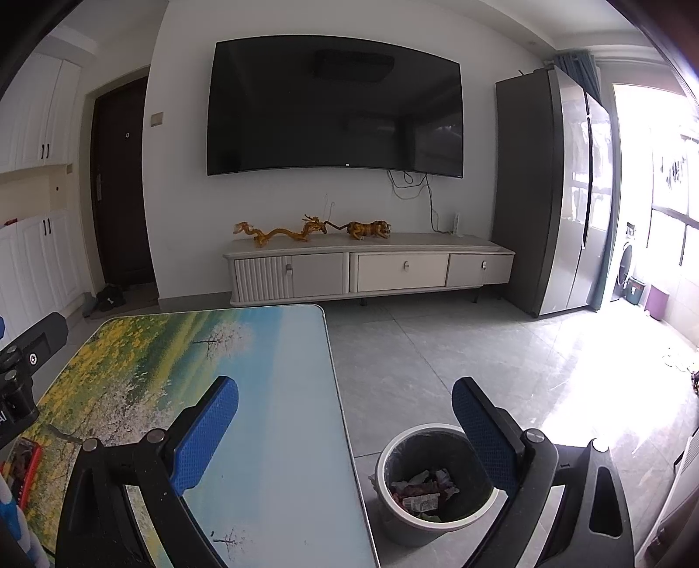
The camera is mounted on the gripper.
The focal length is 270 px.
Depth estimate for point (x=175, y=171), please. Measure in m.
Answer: about 1.20 metres
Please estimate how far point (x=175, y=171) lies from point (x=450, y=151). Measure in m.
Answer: about 1.69 metres
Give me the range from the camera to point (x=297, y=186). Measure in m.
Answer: about 1.40 metres
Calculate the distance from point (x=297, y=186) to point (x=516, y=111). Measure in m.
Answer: about 1.64 metres
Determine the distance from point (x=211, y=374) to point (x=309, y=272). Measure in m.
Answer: about 1.02 metres
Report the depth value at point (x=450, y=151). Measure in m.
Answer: about 1.43 metres
